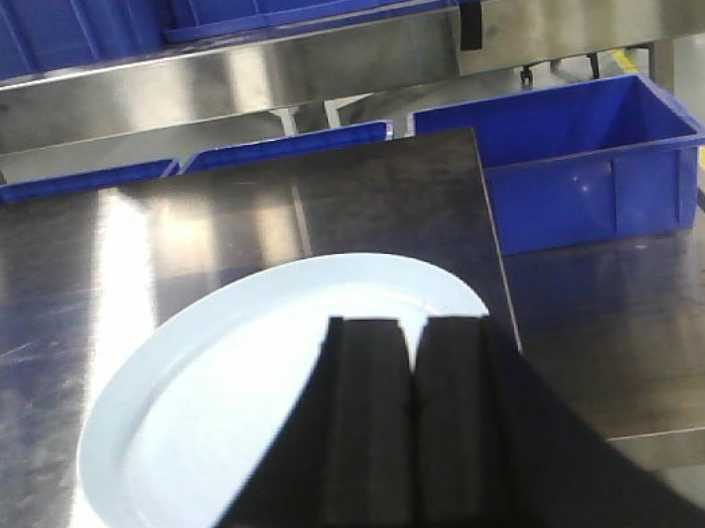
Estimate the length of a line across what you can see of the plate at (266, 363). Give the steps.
Real span ≈ 18.3 cm
Opposite edges: (89, 501), (403, 257)
Apparent span = √((403 − 89)² + (501 − 257)²) = 398 px
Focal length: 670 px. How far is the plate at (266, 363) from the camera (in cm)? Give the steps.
Distance = focal length × real span ÷ apparent span = 670 × 18.3 ÷ 398 = 30.8 cm
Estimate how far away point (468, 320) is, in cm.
11.0
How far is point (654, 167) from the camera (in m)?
1.107
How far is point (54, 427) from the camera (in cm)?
32.8
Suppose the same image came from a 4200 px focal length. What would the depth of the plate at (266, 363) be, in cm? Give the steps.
Distance = focal length × real span ÷ apparent span = 4200 × 18.3 ÷ 398 = 193.1 cm
